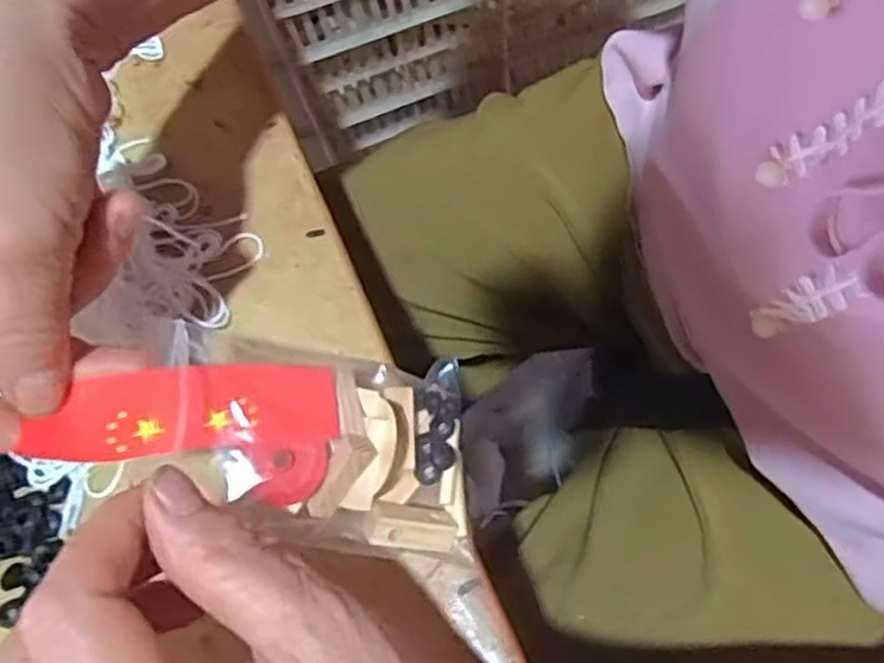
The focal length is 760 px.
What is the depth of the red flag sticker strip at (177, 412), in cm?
23.7
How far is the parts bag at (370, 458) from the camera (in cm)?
25.8
